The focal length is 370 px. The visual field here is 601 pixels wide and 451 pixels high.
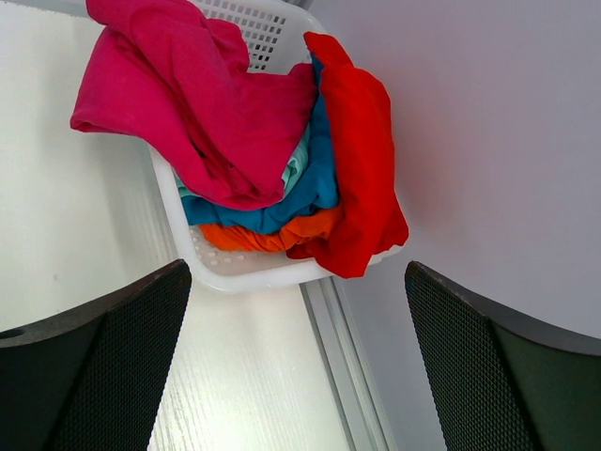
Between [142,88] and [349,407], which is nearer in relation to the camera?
[142,88]

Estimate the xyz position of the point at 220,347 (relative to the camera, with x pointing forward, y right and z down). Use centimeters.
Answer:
(36.0, -8.0, 12.0)

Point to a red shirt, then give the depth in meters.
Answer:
(362, 169), 0.311 meters

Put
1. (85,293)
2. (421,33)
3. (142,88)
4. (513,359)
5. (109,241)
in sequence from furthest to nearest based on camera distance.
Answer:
(421,33)
(109,241)
(85,293)
(142,88)
(513,359)

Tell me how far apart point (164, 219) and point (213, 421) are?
0.657 feet

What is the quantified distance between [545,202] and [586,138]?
5.7cm

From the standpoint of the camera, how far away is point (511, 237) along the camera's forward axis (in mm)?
333

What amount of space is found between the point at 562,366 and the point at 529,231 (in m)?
0.30

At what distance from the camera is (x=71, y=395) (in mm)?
76

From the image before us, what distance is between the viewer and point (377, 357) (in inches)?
18.29

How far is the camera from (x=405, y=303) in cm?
43.2

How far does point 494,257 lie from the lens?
347 millimetres

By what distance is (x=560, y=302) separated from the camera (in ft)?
1.00

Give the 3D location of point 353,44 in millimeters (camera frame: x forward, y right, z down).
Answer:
(460, 65, -227)

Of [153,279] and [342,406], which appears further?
[342,406]

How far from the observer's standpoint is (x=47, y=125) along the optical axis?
355mm

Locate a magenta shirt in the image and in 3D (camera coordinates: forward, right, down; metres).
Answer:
(189, 104), at (0.292, -0.090, -0.096)

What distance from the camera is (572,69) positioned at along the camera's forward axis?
28.4cm

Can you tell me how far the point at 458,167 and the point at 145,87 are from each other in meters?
0.29
